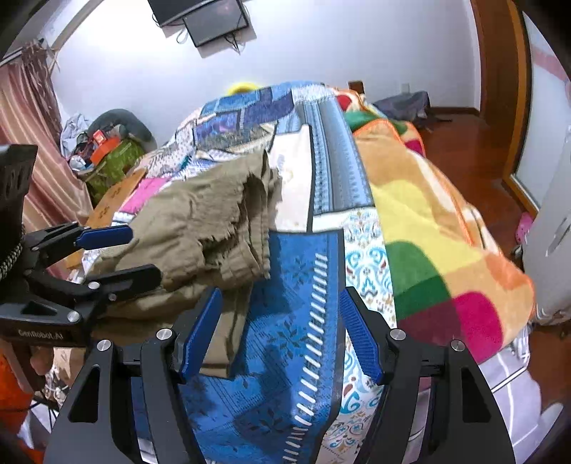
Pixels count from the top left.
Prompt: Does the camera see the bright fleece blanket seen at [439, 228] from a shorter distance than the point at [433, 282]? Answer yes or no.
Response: no

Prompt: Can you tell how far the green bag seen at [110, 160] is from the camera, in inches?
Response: 48.4 inches

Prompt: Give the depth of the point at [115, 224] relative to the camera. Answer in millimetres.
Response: 526 millimetres

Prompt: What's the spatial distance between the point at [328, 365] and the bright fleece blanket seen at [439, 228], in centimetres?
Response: 20.4 centimetres

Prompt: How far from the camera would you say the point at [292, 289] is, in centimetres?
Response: 20.9 centimetres

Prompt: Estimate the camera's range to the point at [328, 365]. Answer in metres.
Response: 0.147 metres

